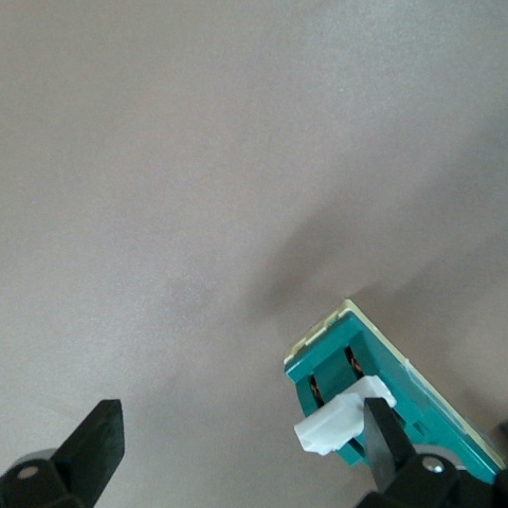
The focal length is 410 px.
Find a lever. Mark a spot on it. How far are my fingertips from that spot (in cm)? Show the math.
Where the fingertips would meet: pixel (243, 404), depth ≈ 16.4 cm
Lever: pixel (330, 421), depth ≈ 16.0 cm
Ahead = object depth − fingertip depth = 16.0 − 16.4 = -0.4 cm
Right of the fingertips ≈ 3.4 cm
Down from the fingertips ≈ 0.5 cm
Total distance = √(ahead² + right² + down²) = √((-0.4)² + 3.4² + 0.5²) = 3.5 cm
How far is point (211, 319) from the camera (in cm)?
22.2
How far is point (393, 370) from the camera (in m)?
0.175
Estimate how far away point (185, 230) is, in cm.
21.5
